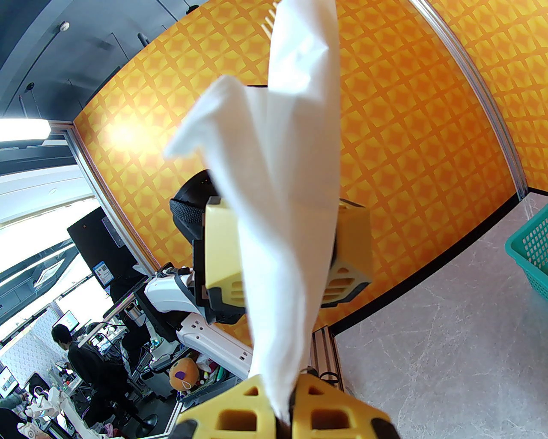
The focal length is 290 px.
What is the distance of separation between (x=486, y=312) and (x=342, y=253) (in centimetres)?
49.2

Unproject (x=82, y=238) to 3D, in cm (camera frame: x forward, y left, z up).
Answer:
(70.9, 58.6, -0.6)

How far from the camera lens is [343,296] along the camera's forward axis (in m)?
0.148

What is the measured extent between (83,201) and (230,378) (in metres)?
4.184

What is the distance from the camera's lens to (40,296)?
107.54 inches

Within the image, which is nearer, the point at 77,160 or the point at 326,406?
the point at 326,406

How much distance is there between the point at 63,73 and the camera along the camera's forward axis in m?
1.849

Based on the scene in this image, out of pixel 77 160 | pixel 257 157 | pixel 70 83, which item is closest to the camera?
pixel 257 157

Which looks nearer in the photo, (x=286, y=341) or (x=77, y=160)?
(x=286, y=341)

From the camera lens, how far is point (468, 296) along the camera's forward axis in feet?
1.575

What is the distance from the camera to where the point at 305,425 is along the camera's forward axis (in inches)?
2.36

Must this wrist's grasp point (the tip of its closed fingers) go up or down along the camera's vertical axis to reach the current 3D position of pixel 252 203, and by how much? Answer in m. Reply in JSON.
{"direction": "up", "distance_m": 0.056}

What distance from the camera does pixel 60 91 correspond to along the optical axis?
2023mm

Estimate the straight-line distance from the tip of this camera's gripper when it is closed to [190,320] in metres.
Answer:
0.435

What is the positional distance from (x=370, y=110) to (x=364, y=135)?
0.216ft

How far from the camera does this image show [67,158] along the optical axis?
9.153 feet

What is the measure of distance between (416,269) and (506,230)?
0.279 m

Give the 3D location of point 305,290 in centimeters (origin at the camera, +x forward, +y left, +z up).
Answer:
(6.7, -0.7, -1.3)

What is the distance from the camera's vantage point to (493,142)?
60.1 centimetres

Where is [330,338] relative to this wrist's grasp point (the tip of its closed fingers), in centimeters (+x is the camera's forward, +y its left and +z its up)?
(60.1, -13.3, -21.0)

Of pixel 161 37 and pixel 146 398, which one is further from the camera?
pixel 146 398

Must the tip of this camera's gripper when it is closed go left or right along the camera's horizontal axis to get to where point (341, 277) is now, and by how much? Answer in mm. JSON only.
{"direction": "right", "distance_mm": 25}

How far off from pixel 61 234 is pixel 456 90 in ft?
15.383

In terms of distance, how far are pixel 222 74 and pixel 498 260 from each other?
30.17 inches

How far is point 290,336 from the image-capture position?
0.223ft

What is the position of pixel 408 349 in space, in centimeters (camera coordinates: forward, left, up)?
(48.3, -25.4, -22.0)

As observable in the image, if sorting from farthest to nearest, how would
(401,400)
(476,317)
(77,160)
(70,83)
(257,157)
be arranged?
(70,83), (77,160), (476,317), (401,400), (257,157)
